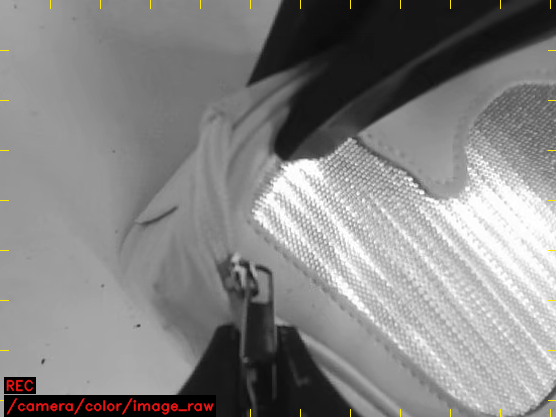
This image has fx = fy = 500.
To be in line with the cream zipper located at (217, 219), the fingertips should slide 9 mm left.
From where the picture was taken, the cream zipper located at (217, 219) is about 111 mm away.
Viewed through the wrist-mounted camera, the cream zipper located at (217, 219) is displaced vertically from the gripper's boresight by 38 mm up.
